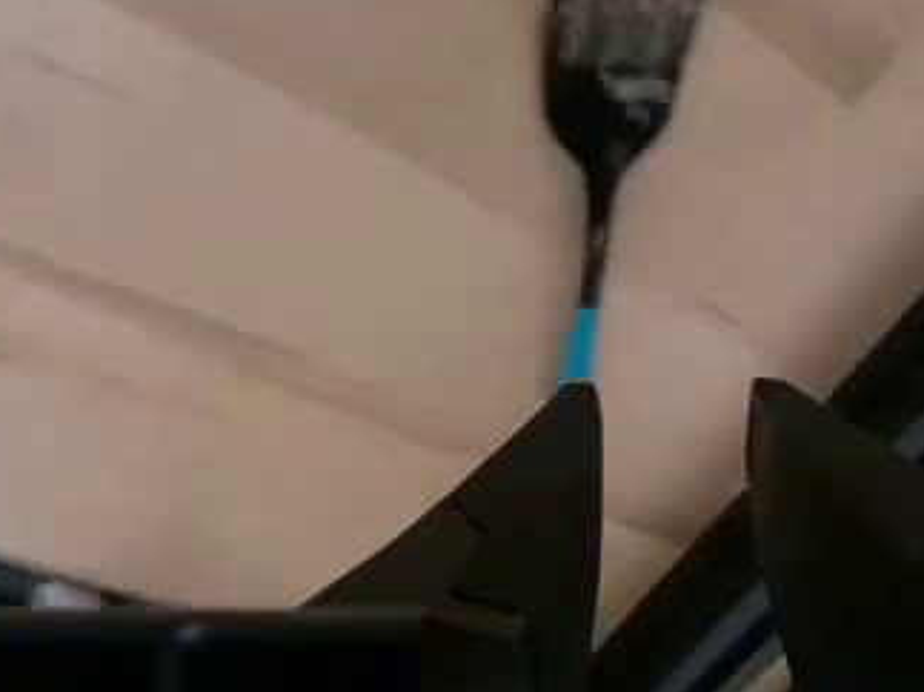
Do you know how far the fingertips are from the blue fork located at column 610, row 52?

0.054 metres

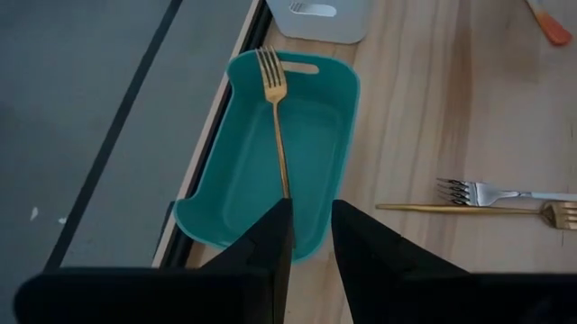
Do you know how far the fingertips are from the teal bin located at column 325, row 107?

0.259 metres

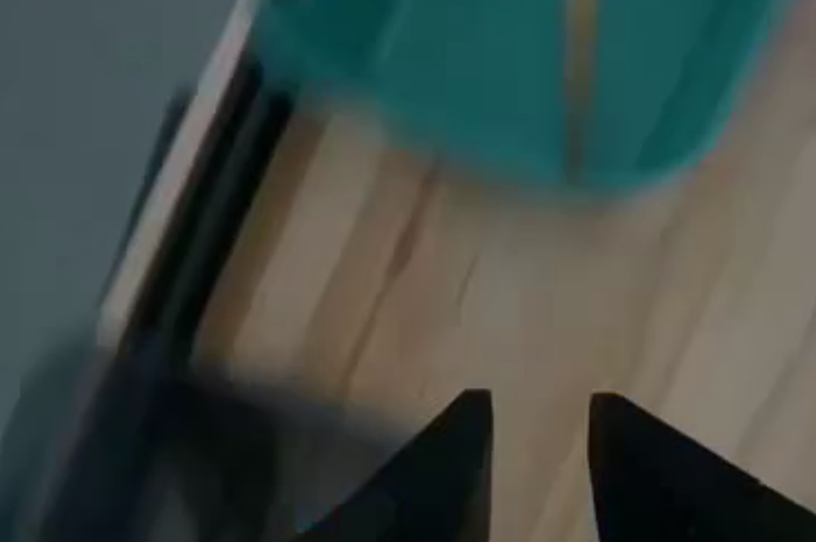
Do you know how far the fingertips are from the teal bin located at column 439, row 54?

0.212 metres

